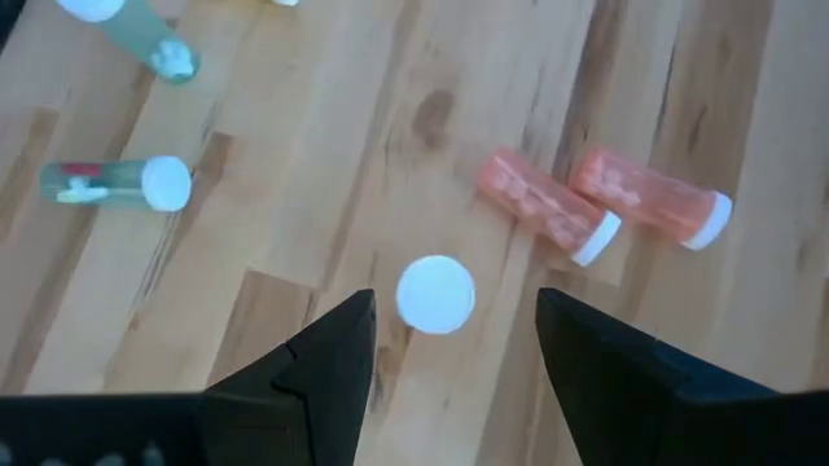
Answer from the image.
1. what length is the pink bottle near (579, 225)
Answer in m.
roughly 0.067 m
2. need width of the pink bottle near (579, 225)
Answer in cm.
roughly 2.3 cm
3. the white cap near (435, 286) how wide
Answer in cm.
roughly 2.6 cm
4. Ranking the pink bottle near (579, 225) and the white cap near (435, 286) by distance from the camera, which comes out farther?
the pink bottle
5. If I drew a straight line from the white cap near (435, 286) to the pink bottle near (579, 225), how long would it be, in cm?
roughly 8.6 cm
